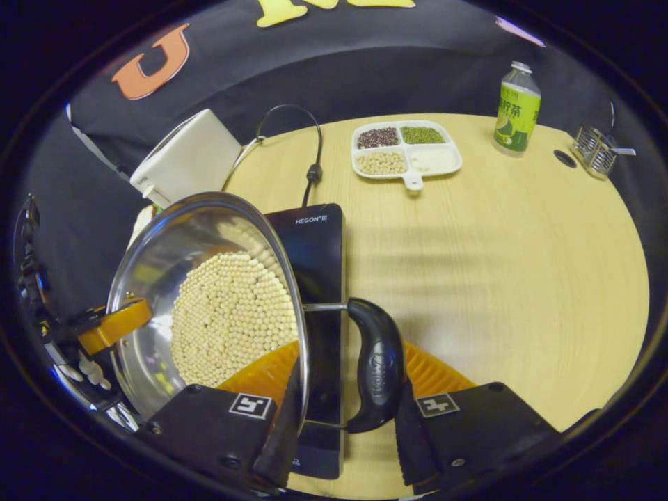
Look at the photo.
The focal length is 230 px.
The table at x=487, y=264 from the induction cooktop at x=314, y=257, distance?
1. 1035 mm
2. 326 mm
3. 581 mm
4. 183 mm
4
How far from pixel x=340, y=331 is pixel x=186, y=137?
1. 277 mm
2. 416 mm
2
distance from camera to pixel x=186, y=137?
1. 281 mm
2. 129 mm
1
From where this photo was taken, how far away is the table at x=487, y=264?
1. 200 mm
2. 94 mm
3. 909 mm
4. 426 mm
1
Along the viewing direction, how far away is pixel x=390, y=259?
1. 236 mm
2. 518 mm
1
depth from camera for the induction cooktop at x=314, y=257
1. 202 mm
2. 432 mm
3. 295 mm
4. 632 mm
1
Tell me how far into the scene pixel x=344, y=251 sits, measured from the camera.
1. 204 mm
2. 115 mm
1
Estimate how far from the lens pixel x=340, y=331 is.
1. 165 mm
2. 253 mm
1
